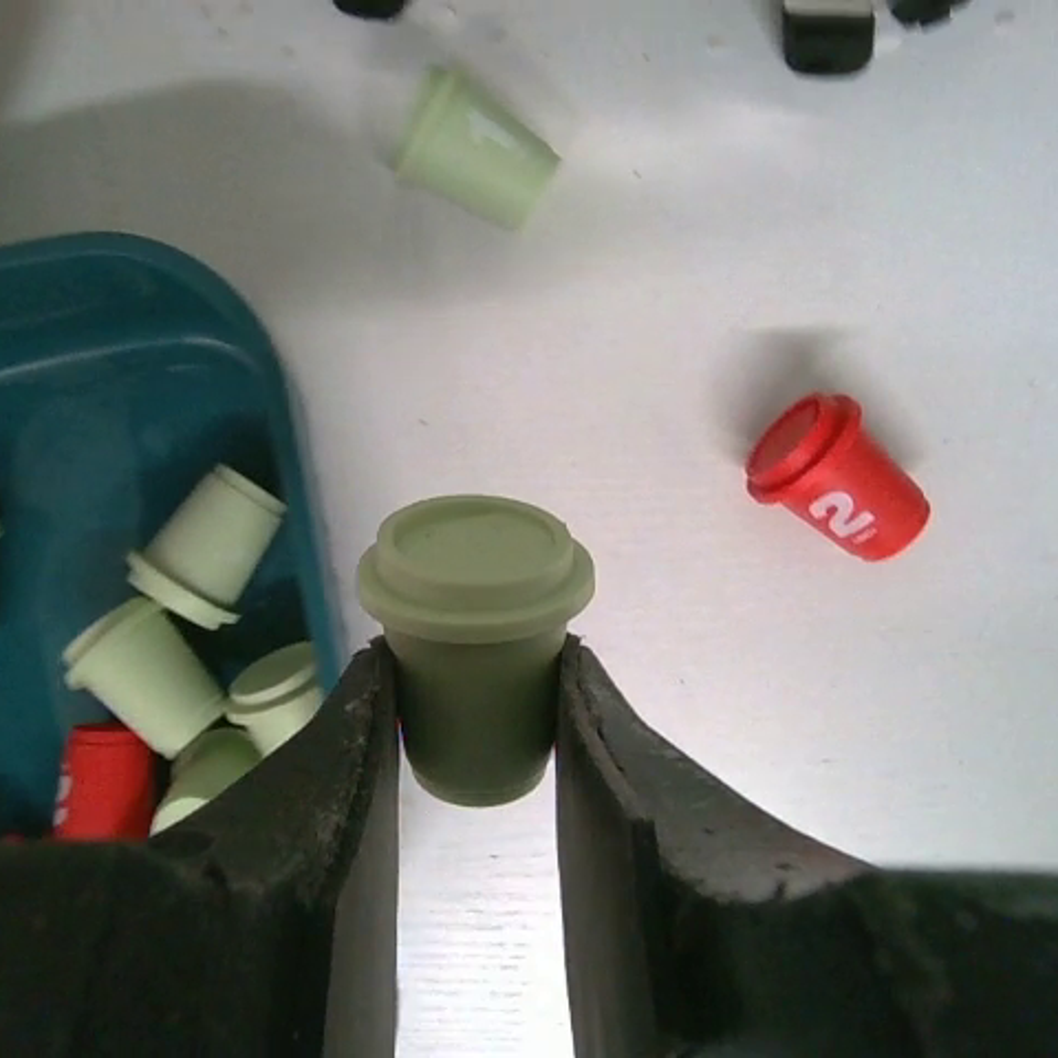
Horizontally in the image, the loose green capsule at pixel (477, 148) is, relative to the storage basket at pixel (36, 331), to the right.
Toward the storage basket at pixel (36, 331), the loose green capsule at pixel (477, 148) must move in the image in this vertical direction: down.
